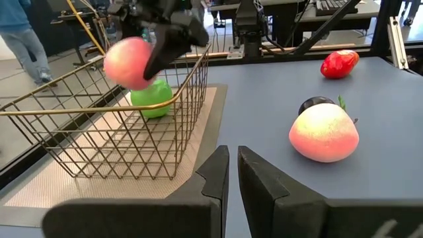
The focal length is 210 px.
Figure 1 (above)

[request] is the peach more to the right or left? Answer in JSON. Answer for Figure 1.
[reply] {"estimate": "right"}
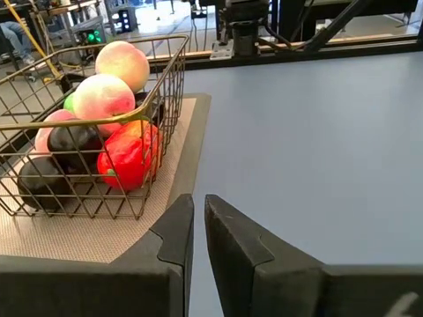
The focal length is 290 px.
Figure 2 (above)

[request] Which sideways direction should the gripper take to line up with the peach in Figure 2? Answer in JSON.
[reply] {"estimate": "left"}
